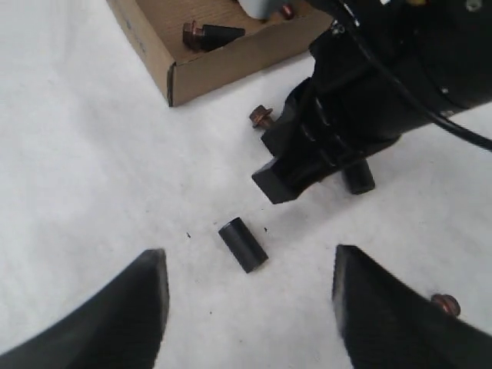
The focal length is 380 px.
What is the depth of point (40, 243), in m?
0.231
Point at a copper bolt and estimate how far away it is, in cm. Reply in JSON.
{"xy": [260, 117], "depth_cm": 28.0}
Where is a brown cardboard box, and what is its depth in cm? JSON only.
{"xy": [185, 74], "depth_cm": 25.1}
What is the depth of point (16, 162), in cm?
24.5
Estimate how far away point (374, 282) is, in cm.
9.1
